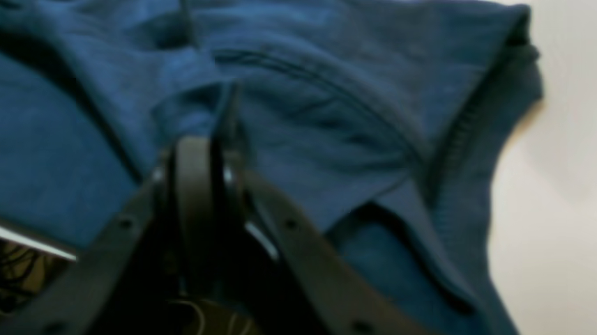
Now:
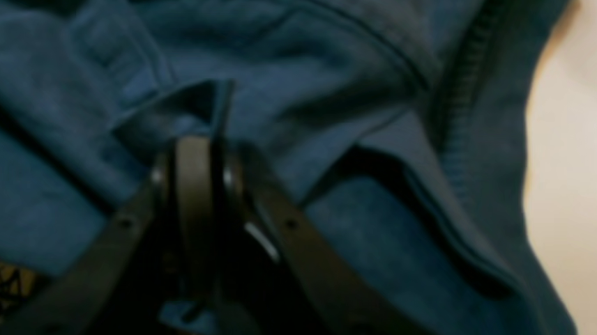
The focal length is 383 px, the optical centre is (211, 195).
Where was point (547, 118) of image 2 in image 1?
[512, 189]
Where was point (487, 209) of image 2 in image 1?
[466, 252]
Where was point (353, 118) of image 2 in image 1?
[379, 184]
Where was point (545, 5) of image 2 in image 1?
[516, 106]
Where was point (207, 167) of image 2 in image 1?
on the gripper
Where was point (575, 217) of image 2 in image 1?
[526, 261]
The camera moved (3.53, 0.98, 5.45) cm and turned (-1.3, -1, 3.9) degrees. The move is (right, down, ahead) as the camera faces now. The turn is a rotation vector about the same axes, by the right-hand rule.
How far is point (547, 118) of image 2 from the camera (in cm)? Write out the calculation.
In image 1: (512, 189)
Lens distortion: small
With the camera's turn undone = (512, 189) rotated by (1.3, 1, -3.9) degrees = (522, 159)
Shift in y = 159 - 118 = 41 px
Pixels from centre = 159 - 195 = -36 px
Depth = (focal length * move down - pixels from centre * move ahead) / shift = (383 * 0.98 - (-36) * 5.45) / 41 = (375.34 - (-196.2)) / 41 = 571.54 / 41 = 13.9 cm
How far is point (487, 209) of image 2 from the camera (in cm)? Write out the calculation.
In image 1: (466, 252)
Lens distortion: small
With the camera's turn undone = (466, 252) rotated by (1.3, 1, -3.9) degrees = (478, 226)
Shift in y = 226 - 209 = 17 px
Pixels from centre = 226 - 195 = 31 px
Depth = (focal length * move down - pixels from centre * move ahead) / shift = (383 * 0.98 - 31 * 5.45) / 17 = (375.34 - 168.95) / 17 = 206.39 / 17 = 12.1 cm
